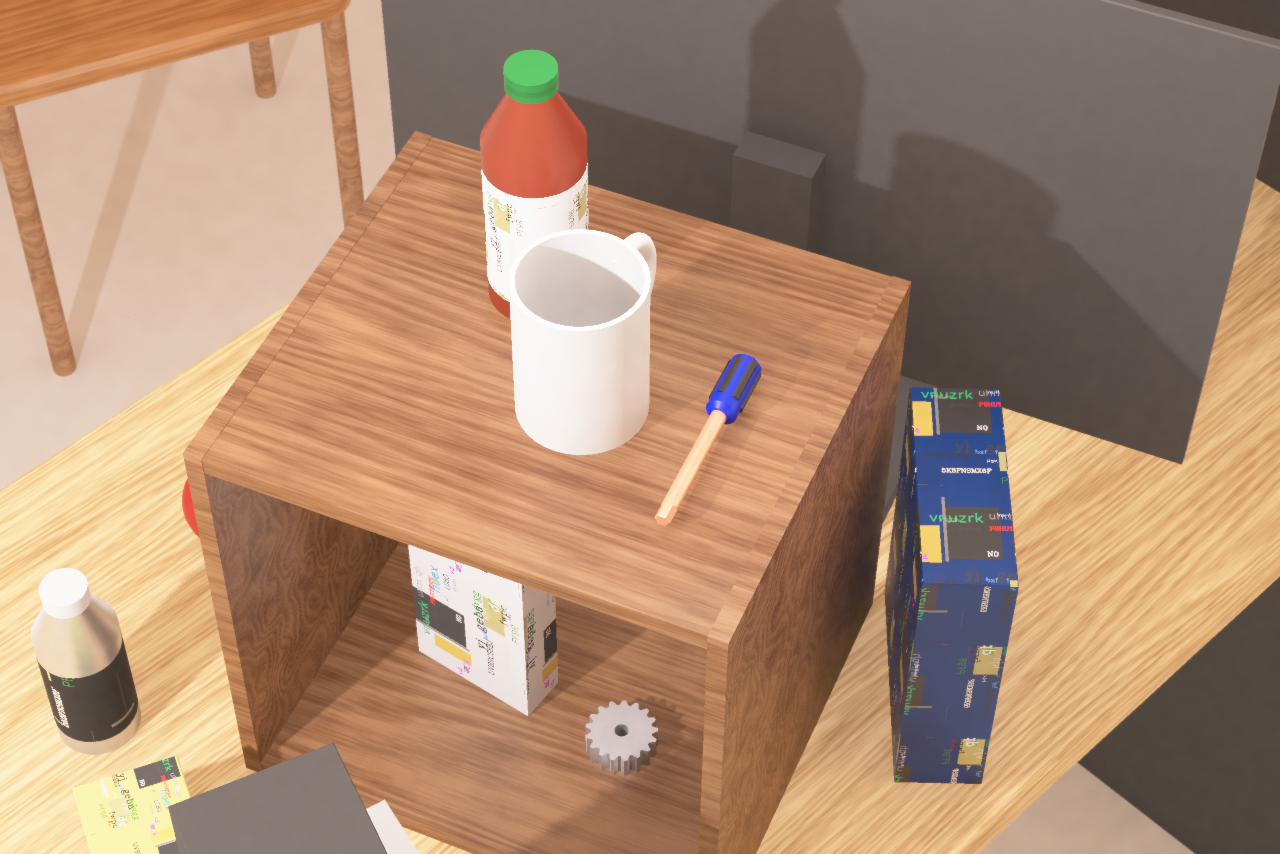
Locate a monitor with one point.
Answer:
[920, 165]

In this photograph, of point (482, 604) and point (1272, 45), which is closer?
point (1272, 45)

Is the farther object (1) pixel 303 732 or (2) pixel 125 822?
(1) pixel 303 732

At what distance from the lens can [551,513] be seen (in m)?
1.423

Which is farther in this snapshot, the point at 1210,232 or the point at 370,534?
the point at 370,534

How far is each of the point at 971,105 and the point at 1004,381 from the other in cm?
23.9

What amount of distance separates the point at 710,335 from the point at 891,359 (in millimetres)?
121

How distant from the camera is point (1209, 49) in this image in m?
1.487

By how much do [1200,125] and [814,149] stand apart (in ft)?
0.864

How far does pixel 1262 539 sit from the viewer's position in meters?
1.821

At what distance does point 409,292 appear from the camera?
5.032 ft

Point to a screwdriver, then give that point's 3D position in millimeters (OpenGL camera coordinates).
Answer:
(719, 413), at (45, 8, -1452)

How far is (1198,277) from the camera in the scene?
161.6cm

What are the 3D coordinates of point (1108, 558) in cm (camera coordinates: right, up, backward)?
(33.0, -9.3, -180.9)

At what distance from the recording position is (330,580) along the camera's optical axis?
1.697 m

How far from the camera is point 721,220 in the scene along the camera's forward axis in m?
1.759

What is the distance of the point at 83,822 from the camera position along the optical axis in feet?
5.155

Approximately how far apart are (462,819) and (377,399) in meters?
0.322

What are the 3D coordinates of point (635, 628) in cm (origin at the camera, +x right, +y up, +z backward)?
(-0.3, -13.7, -175.2)
